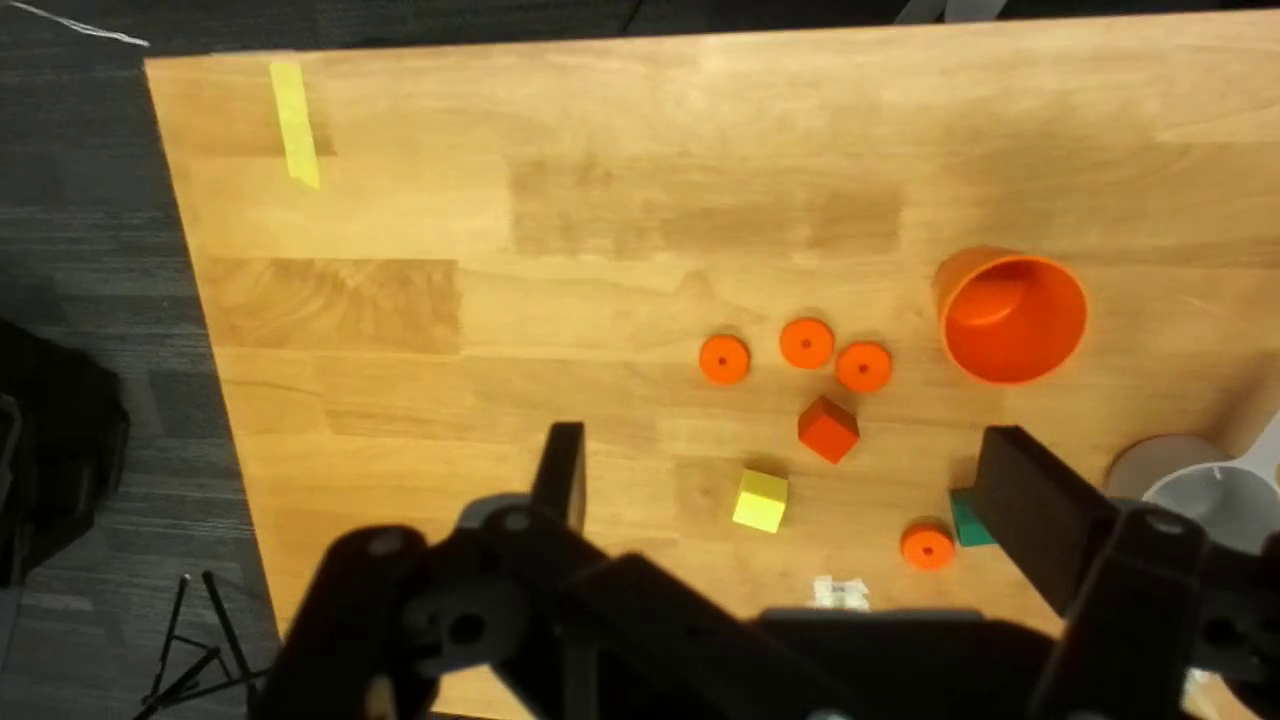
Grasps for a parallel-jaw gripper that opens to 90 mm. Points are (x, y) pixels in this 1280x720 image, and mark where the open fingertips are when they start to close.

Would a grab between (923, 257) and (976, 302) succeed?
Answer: Yes

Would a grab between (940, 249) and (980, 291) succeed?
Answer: Yes

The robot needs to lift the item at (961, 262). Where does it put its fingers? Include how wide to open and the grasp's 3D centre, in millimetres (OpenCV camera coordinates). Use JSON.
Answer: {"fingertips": [[942, 255], [975, 286]], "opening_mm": 28, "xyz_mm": [187, -55, 434]}

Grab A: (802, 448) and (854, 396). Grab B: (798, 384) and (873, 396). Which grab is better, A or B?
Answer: A

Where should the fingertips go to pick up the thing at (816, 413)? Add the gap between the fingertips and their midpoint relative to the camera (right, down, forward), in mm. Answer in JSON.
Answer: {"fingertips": [[793, 396], [863, 446]], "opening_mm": 63, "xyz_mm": [134, 41, 530]}

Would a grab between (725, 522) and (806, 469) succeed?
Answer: Yes

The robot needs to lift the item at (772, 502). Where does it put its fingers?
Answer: [[725, 483], [795, 504]]

